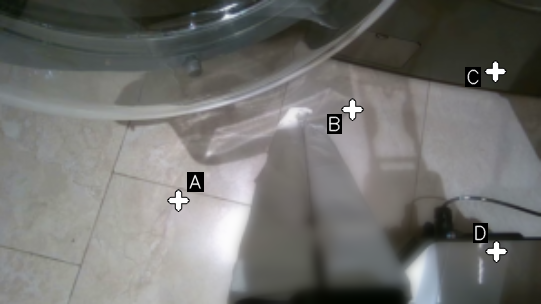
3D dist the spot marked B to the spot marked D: 41.4cm
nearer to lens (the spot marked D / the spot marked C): the spot marked D
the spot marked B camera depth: 77.1cm
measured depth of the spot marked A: 72.1cm
